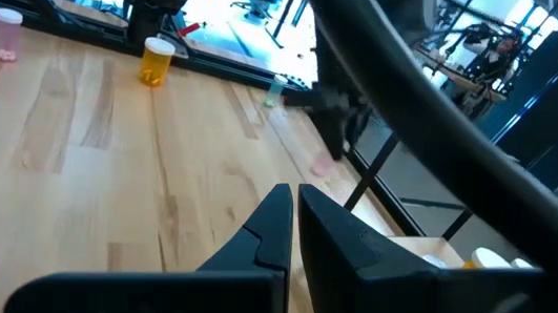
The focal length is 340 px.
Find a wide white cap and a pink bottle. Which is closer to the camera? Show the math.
Wide white cap: pixel (482, 252), depth: about 32.1 cm
Pink bottle: pixel (8, 18), depth: about 42.5 cm
Depths: 32.1 < 42.5
Closer to the camera: wide white cap
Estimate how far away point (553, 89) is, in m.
3.632
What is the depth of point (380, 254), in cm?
6.4
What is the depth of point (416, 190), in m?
2.811
